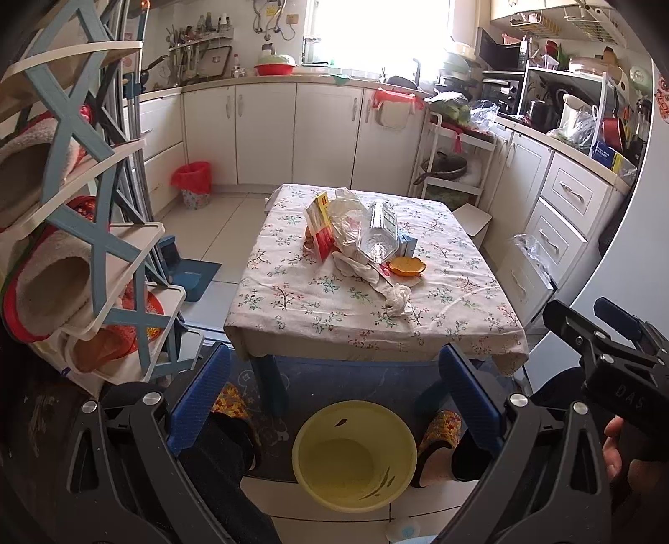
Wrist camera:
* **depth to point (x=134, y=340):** 0.361 meters
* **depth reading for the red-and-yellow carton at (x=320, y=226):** 0.467 meters
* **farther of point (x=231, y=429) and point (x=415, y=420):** Point (x=415, y=420)
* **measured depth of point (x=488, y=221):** 1.109 meters
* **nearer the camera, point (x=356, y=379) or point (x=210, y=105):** Point (x=356, y=379)
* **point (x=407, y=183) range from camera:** 1.509 meters
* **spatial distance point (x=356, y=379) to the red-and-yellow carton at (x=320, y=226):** 0.500 meters
